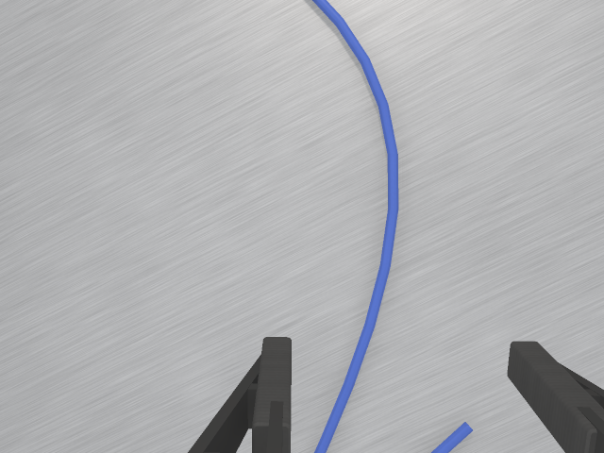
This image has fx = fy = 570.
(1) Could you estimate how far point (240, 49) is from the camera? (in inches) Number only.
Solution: 8.6
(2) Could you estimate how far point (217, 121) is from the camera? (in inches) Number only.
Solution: 8.6
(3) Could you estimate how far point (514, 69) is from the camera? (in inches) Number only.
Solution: 8.2
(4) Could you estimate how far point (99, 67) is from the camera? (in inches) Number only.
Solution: 8.8
